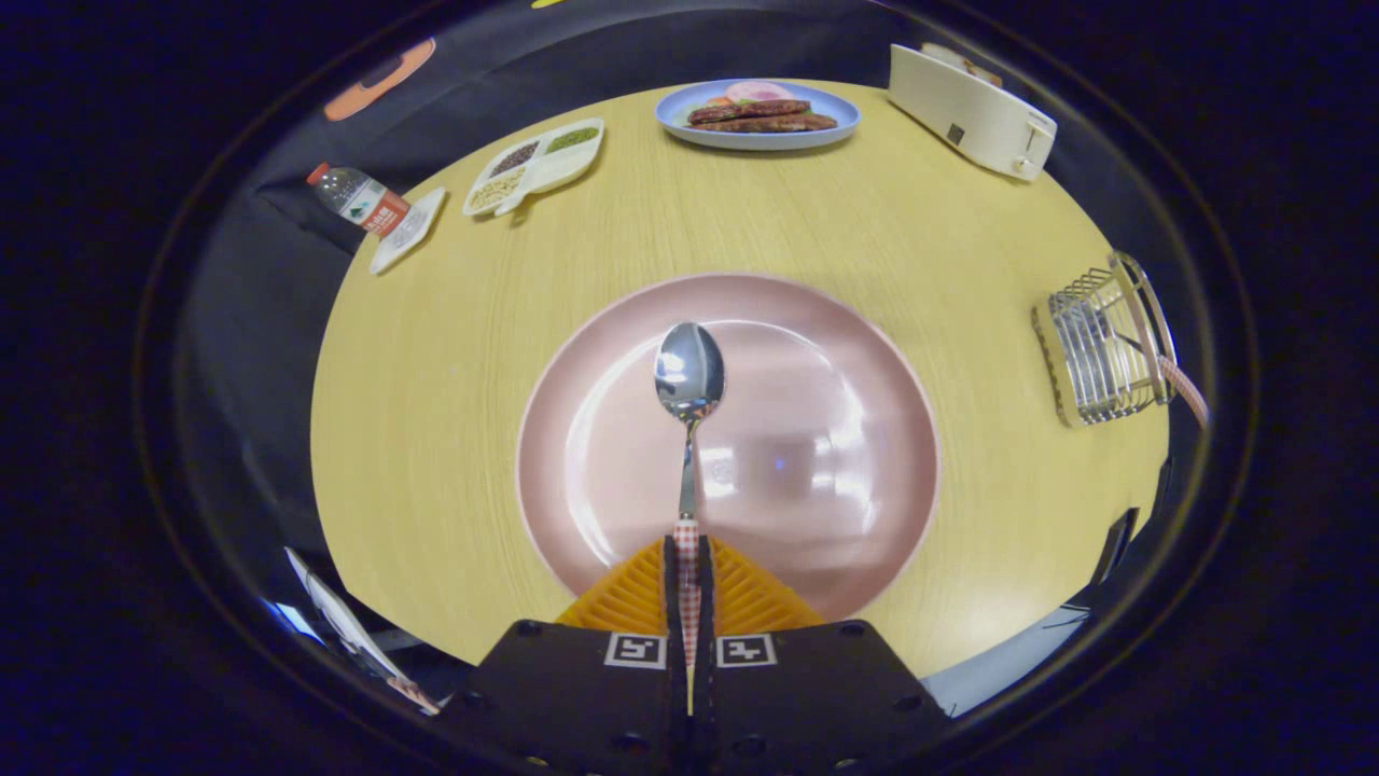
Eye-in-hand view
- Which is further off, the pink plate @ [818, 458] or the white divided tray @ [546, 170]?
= white divided tray
